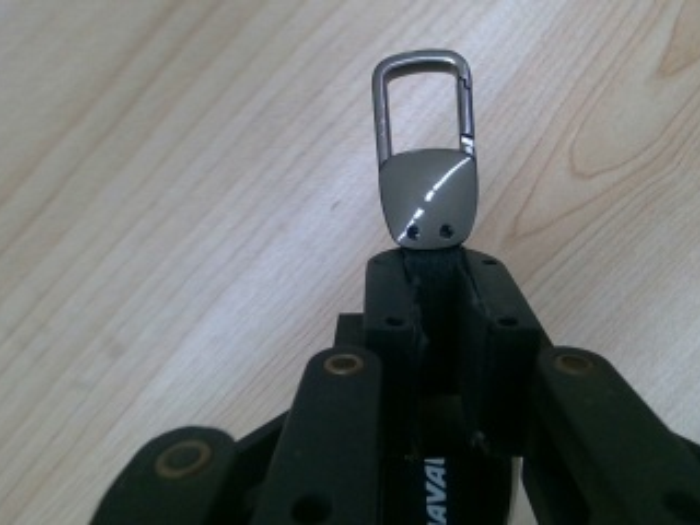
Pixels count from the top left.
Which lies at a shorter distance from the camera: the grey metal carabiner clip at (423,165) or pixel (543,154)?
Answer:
grey metal carabiner clip at (423,165)
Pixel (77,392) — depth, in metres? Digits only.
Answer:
0.162
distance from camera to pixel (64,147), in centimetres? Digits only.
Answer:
16.2
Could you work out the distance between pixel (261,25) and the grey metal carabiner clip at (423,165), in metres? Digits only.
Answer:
0.095
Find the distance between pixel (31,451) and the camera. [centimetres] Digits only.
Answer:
16.3
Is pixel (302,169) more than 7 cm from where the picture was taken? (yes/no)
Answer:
yes
